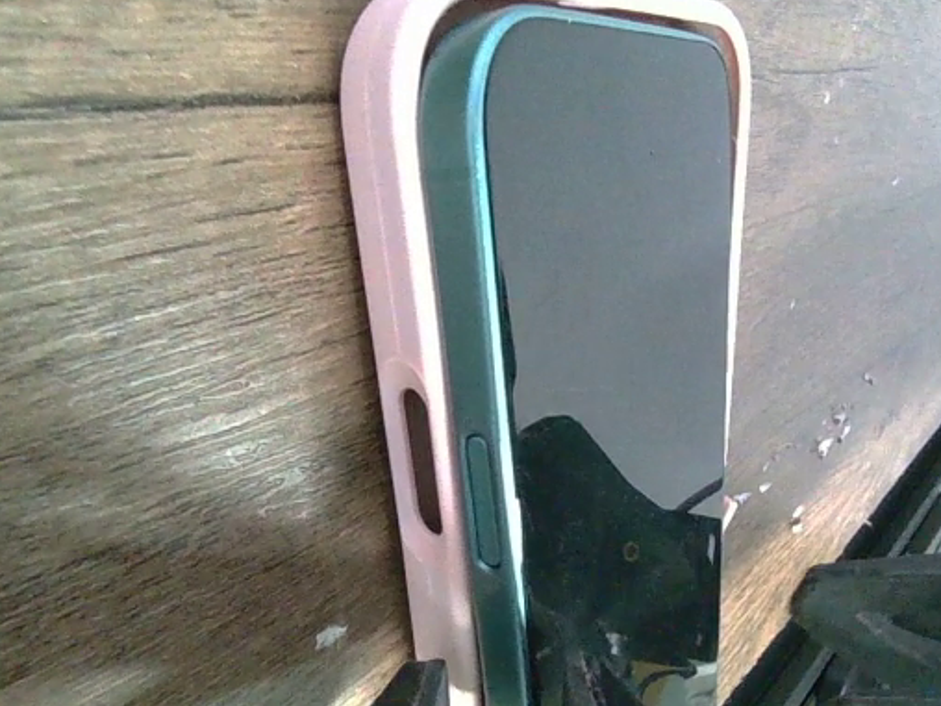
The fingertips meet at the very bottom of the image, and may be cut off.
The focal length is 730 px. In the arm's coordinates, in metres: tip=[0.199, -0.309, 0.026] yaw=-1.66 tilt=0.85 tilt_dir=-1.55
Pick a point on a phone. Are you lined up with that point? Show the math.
Phone: pixel (578, 149)
Spot straight below the gripper: (506, 702)
Gap right in the image ≈ 0.016 m
Gap up in the image ≈ 0.068 m
Image right, in the arm's axes = (cos(yaw), sin(yaw)) = (cos(-1.66), sin(-1.66)) = (-0.089, -0.996)
Image up, in the arm's axes = (-sin(yaw), cos(yaw)) = (0.996, -0.089)
Move = gap right × image right + gap up × image up = 0.016 × (-0.089, -0.996) + 0.068 × (0.996, -0.089) = (0.066, -0.022) m
Target = tip + move = (0.199, -0.309) + (0.066, -0.022) = (0.265, -0.331) m
Length of the move = √(0.066² + (-0.022)²) = 0.070 m
Lined up (within 0.02 m)? 0.070 ≥ 0.02, so no
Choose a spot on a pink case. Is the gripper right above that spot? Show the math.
Pink case: pixel (389, 41)
Spot straight below the gripper: (506, 702)
Gap right in the image ≈ -0.005 m
Gap up in the image ≈ 0.078 m
Image right, in the arm's axes = (cos(yaw), sin(yaw)) = (cos(-1.66), sin(-1.66)) = (-0.089, -0.996)
Image up, in the arm's axes = (-sin(yaw), cos(yaw)) = (0.996, -0.089)
Move = gap right × image right + gap up × image up = -0.005 × (-0.089, -0.996) + 0.078 × (0.996, -0.089) = (0.078, -0.002) m
Target = tip + move = (0.199, -0.309) + (0.078, -0.002) = (0.277, -0.311) m
Length of the move = √(0.078² + (-0.002)²) = 0.078 m
Lined up (within 0.02 m)? 0.078 ≥ 0.02, so no
